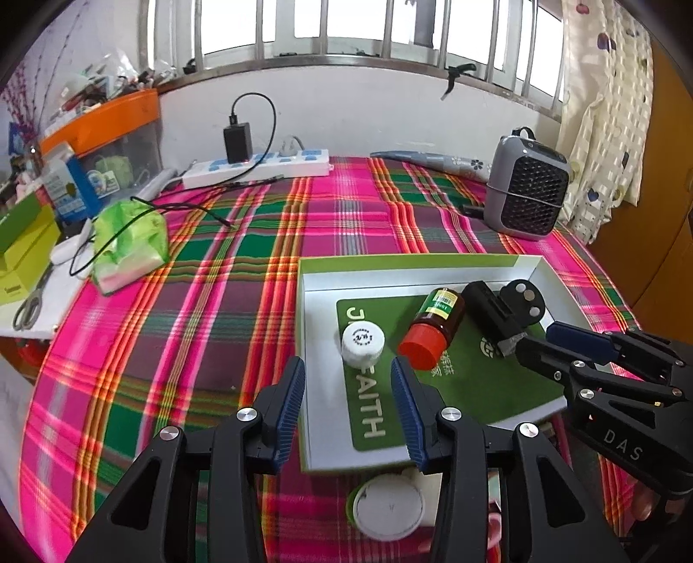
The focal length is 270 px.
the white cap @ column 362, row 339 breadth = 26 mm
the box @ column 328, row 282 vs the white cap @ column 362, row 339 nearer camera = The white cap
